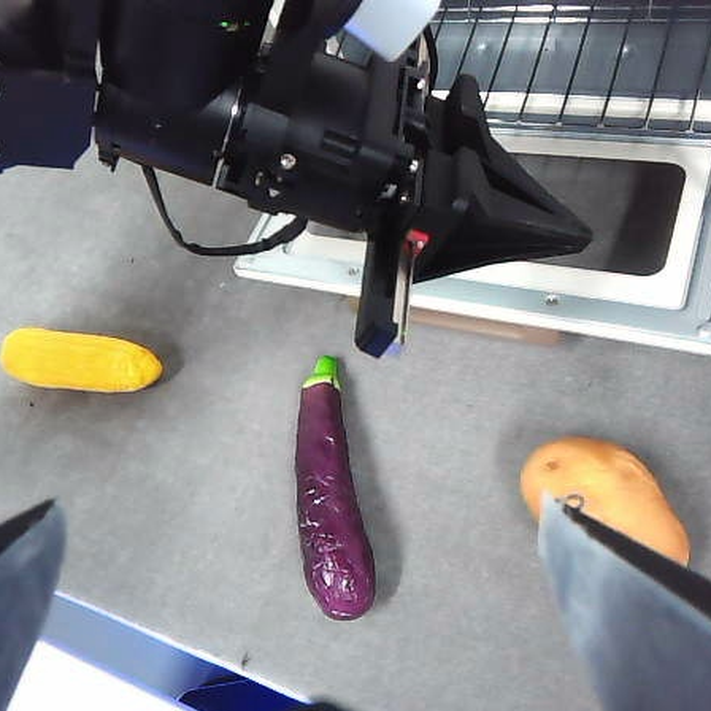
In the gripper's forward direction, the gap from the tips to the dark-purple eggplant measures 24.6 cm.
The remaining forward travel before the fingers are even with the yellow corn cob is 36.2 cm.
To bring the tool in line with the brown potato, nudge it right.
Along the camera's viewing axis, the brown potato is 35.4 cm out.
For the fingers to line up with the yellow corn cob, the hand should shift 16.2 cm left.
